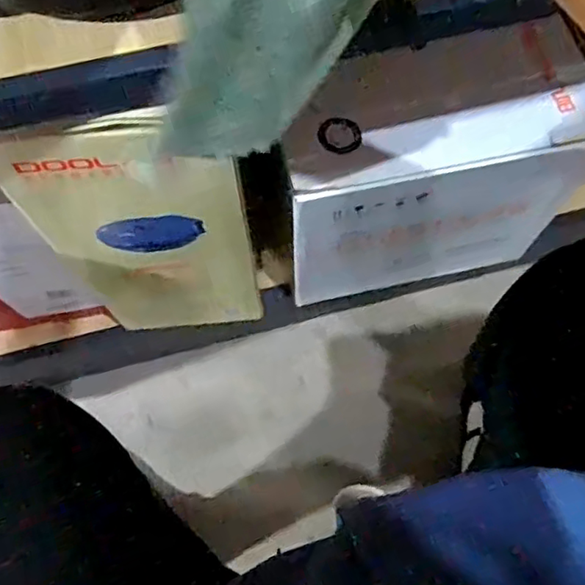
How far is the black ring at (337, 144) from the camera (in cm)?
57.8
